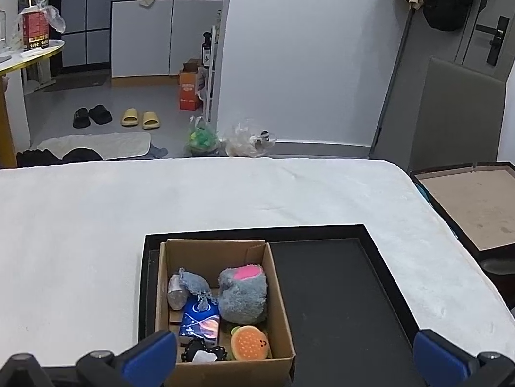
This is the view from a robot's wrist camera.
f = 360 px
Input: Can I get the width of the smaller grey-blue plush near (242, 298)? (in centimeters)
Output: To fit around the smaller grey-blue plush near (242, 298), the fingers should spread 6.9 cm.
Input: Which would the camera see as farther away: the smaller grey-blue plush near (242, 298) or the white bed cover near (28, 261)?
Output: Of the smaller grey-blue plush near (242, 298) and the white bed cover near (28, 261), the more distant from the viewpoint is the white bed cover.
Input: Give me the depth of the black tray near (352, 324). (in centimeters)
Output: The camera is separated from the black tray near (352, 324) by 57.6 cm.
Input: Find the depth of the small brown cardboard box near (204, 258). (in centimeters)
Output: Relative to the camera, the small brown cardboard box near (204, 258) sits at a depth of 54.3 cm.
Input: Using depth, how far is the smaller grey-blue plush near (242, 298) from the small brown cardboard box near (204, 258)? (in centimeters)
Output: From the smaller grey-blue plush near (242, 298) to the small brown cardboard box near (204, 258) it is 10.5 cm.
